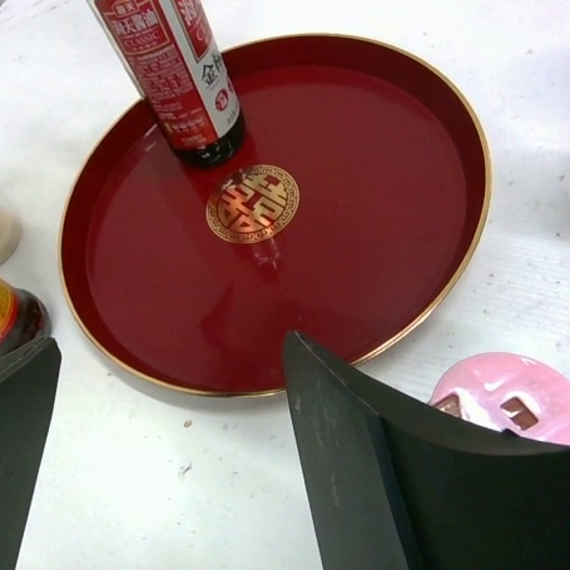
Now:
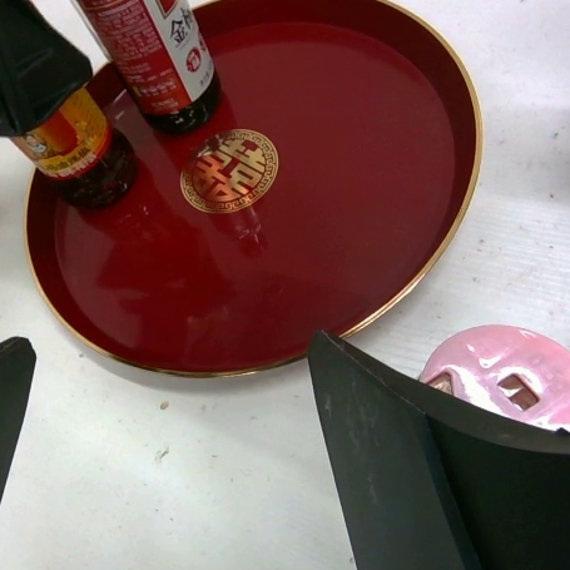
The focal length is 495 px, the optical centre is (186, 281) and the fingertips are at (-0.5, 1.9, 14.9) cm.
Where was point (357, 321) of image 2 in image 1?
[372, 348]
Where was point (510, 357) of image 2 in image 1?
[512, 381]
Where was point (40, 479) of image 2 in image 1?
[68, 490]
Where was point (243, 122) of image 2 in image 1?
[266, 158]
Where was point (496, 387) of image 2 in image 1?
[499, 409]
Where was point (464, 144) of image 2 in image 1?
[474, 184]
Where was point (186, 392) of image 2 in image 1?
[208, 412]
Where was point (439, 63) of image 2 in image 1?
[450, 108]
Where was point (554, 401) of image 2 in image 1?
[551, 422]
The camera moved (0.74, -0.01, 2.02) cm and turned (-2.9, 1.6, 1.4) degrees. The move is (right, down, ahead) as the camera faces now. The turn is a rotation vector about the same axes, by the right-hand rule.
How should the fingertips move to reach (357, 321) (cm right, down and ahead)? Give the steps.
In image 1: (372, 348)
Lens distortion: small
With the camera's turn undone = (372, 348) rotated by (2.9, -1.6, -1.4) degrees = (357, 318)
Parallax in y = 318 - 321 = -3 px, too small to triangulate
Depth ~ 25.2 cm
Right of the camera = (x - centre x) * depth / focal length = (357 - 186) * 25.2 / 495 = 8.7 cm
Down from the camera = (y - centre y) * depth / focal length = (321 - 281) * 25.2 / 495 = 2.0 cm
From the fingertips = (right, down, depth) - fingertips = (8.7, 2.0, 25.2) - (-0.5, 1.9, 14.9) = (9.2, 0.1, 10.3) cm
Between the fingers? no
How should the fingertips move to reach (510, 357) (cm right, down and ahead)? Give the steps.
In image 1: (512, 381)
Lens distortion: small
With the camera's turn undone = (512, 381) rotated by (2.9, -1.6, -1.4) degrees = (492, 346)
Parallax in x = 492 - 510 = -18 px
Pixels from centre = 492 - 186 = 306 px
Depth = (focal length * move right - pixels from centre * move ahead) / parallax = (495 * 0.74 - 306 * 2.02) / (-18) = (366.3 - 618.12) / (-18) = -251.82 / (-18) = 14.0 cm
Right of the camera = (x - centre x) * depth / focal length = (510 - 186) * 14.0 / 495 = 9.2 cm
Down from the camera = (y - centre y) * depth / focal length = (357 - 281) * 14.0 / 495 = 2.1 cm
From the fingertips = (right, down, depth) - fingertips = (9.2, 2.1, 14.0) - (-0.5, 1.9, 14.9) = (9.7, 0.2, -0.9) cm
Between the fingers? no
